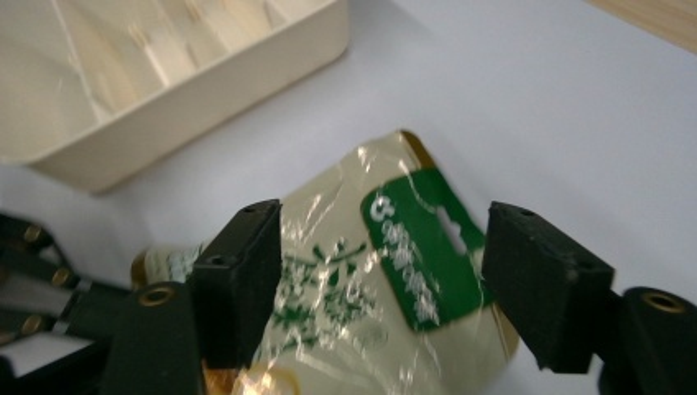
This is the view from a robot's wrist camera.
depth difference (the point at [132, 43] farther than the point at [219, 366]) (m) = 0.219
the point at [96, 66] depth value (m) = 0.274
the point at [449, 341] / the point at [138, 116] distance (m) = 0.198
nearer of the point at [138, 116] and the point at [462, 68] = point at [138, 116]
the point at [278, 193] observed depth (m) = 0.219
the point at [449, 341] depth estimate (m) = 0.154
